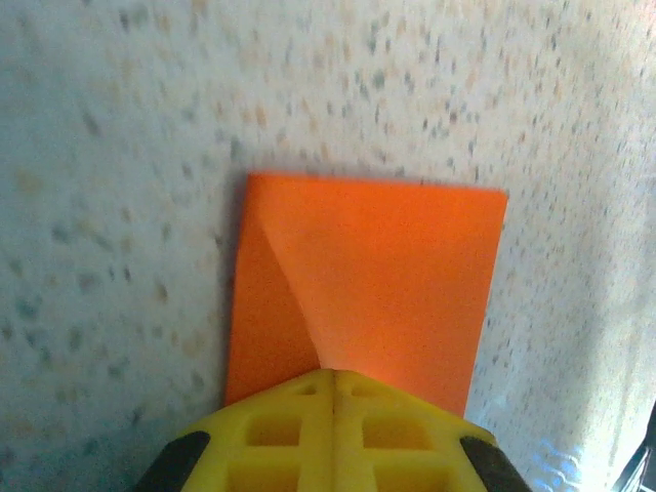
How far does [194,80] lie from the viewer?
60 millimetres

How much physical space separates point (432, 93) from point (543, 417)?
197 mm

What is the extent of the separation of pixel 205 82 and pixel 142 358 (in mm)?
45

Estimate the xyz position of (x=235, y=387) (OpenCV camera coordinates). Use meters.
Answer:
(-0.018, 0.028, 0.077)

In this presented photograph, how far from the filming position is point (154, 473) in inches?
2.14

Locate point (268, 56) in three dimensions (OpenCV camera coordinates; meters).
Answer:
(-0.010, -0.032, 0.067)

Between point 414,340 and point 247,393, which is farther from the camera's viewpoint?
point 414,340

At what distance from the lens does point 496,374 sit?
15.8 centimetres

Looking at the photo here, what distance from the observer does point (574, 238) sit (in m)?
0.183

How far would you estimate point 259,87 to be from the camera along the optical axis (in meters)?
0.067

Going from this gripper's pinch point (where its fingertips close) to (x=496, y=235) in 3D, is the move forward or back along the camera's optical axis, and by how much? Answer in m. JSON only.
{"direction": "forward", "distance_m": 0.037}

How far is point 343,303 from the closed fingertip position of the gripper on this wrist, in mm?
21

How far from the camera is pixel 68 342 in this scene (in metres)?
0.057

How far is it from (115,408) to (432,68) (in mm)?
95

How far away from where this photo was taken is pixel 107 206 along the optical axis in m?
0.056

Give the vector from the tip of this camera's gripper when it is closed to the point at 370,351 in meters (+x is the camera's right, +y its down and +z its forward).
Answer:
(0.009, -0.008, 0.008)

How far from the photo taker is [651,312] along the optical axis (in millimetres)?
352

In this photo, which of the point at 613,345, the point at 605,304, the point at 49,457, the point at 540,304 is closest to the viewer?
the point at 49,457

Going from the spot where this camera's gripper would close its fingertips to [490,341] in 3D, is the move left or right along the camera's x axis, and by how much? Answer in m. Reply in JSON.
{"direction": "right", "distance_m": 0.059}

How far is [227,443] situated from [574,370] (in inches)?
9.35

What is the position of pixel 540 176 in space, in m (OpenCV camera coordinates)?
(0.078, -0.025, 0.145)

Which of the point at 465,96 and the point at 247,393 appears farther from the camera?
the point at 465,96

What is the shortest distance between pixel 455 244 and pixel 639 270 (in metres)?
0.251

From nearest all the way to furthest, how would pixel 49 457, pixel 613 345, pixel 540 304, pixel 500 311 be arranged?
pixel 49 457, pixel 500 311, pixel 540 304, pixel 613 345

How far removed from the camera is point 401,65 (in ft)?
0.287

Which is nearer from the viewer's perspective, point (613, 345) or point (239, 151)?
point (239, 151)
